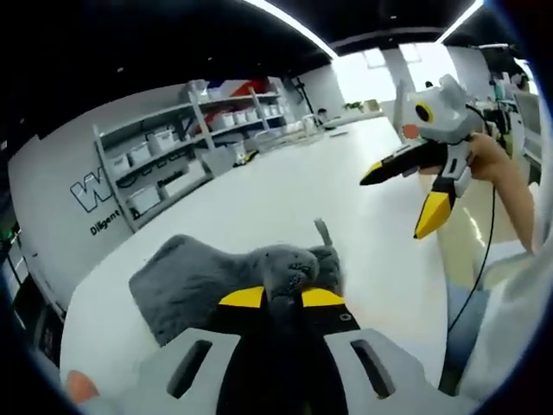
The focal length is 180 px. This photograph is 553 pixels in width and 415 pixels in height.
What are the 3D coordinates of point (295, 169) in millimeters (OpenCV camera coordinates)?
(51, -134, 631)

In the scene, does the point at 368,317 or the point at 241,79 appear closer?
the point at 368,317

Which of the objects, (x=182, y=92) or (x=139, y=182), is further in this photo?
(x=182, y=92)

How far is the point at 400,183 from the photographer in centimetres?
27.7

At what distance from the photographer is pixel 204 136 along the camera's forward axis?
7.670 ft

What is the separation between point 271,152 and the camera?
1310 mm

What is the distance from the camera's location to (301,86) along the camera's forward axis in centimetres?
197.0

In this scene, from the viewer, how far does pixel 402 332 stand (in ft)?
0.294

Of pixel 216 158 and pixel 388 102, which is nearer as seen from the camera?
pixel 216 158

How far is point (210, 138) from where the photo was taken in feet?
7.915

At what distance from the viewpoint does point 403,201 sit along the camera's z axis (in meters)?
0.230

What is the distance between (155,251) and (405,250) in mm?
559

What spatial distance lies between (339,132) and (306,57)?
17.121ft

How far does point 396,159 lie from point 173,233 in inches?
22.98

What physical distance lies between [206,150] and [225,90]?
1.875 meters

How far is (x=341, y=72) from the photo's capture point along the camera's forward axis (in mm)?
4409

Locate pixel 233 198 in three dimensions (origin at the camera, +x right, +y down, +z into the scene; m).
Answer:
(-0.149, -0.029, 0.572)

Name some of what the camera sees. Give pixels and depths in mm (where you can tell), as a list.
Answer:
- white table (285, 199): 406 mm
- cable (485, 259)
- grey fluffy towel (199, 277)
